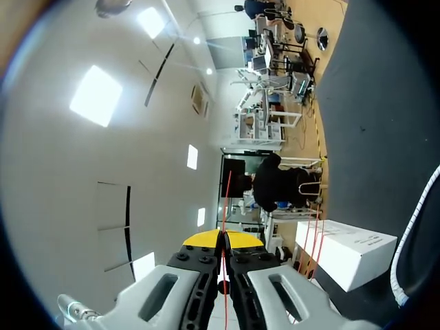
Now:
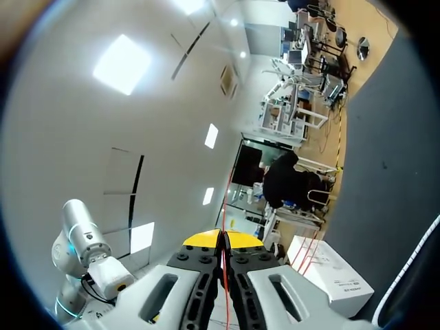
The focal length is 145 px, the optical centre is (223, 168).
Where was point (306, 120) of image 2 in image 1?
[281, 122]
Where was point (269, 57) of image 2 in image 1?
[235, 68]
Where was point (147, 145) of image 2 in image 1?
[131, 175]
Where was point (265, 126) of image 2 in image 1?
[243, 136]
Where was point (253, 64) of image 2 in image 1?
[220, 79]
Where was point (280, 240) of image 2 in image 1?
[283, 243]
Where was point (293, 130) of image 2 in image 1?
[270, 135]
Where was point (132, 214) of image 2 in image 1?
[130, 247]
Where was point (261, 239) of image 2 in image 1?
[263, 243]
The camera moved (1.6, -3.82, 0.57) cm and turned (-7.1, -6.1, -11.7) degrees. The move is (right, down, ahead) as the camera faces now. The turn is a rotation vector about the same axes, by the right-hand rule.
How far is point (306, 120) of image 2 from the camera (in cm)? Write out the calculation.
Match in image 1: (281, 122)
Lens distortion: too large to triangulate
Depth ≈ 385.3 cm
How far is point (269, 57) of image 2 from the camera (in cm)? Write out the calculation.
Match in image 1: (235, 68)
Lens distortion: too large to triangulate
Depth ≈ 414.1 cm
